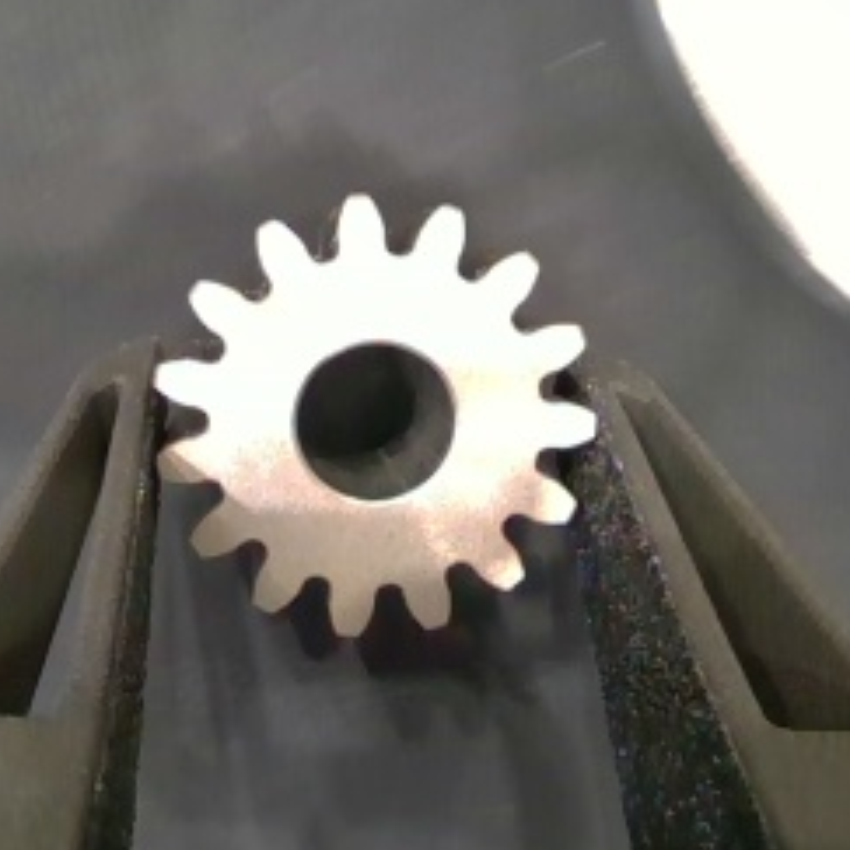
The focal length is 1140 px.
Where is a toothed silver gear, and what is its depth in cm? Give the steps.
Pixel: (376, 295)
Endpoints: (355, 197), (388, 587)
Size in pixels = √((388 - 355)² + (587 - 197)²) = 391 px
Actual size ≈ 3.9 cm
Distance from the camera = focal length · actual size / size in pixels = 1140 · 3.9 / 391 = 11.4 cm
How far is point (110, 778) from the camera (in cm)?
7.5
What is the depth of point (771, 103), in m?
0.134
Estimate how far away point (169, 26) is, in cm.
12.9
